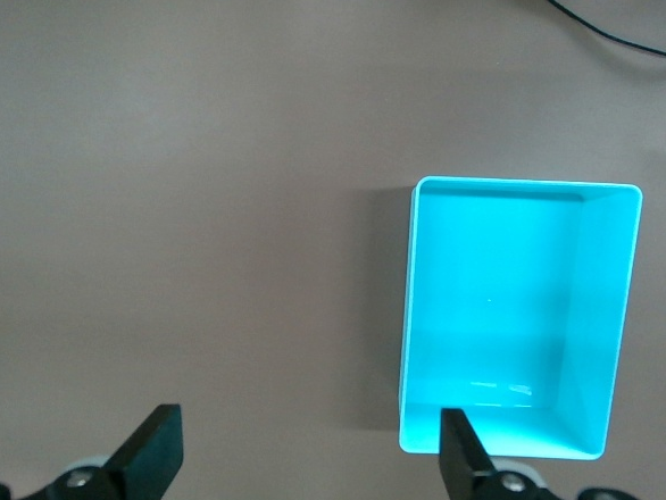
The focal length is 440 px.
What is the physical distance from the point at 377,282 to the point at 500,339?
0.186 metres

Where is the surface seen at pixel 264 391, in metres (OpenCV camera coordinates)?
(-0.096, 0.199, 0.616)

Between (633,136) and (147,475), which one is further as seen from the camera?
(633,136)

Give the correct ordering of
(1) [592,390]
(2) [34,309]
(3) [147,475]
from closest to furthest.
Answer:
(3) [147,475] < (1) [592,390] < (2) [34,309]

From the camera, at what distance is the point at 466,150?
555mm

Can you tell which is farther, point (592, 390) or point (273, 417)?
point (273, 417)

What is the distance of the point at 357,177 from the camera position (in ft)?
1.857

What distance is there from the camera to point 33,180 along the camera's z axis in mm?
583

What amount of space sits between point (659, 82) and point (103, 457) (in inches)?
35.64

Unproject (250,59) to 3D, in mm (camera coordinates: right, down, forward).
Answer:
(-102, -236, 549)

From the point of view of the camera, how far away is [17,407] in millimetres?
633

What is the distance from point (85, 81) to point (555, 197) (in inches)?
24.25

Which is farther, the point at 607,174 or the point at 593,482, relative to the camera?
the point at 593,482

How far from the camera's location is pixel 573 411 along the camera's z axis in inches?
22.12

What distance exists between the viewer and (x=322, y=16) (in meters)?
0.538

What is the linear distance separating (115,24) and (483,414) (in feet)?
2.273

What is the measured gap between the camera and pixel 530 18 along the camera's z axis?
52.9cm

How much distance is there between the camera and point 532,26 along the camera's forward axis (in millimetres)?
530

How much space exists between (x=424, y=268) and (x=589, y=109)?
11.27 inches

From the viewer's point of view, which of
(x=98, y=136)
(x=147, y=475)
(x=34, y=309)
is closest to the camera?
(x=147, y=475)

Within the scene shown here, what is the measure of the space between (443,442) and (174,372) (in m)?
0.553

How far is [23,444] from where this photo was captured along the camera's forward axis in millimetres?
642

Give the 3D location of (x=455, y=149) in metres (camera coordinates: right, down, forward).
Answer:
(0.155, -0.128, 0.556)
